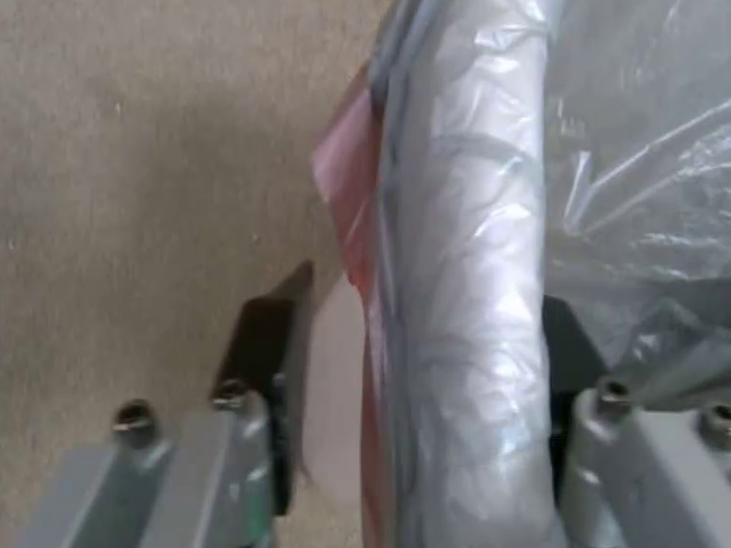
Prompt: Depth-wise, how much farther is the spot at pixel [349, 67] than the spot at pixel [102, 349], in inches? Just the number.
Response: 3.7

Prompt: How far back from the lens is the spot at pixel [236, 217], in inches? Just the number.
Response: 12.9

Prompt: Find the distance between the spot at pixel [45, 70] and the camera. In inches, please. Just the number.
Response: 11.9

Prompt: the depth at the spot at pixel [6, 216], in inches? Just the number.
Response: 11.1

Prompt: I'd like the distance from the camera to the spot at pixel [139, 161]. In inches, please. Just the number.
Response: 12.3

Prompt: I'd like the distance from the camera to the spot at pixel [80, 263]. In inches, please. Just the number.
Response: 11.5

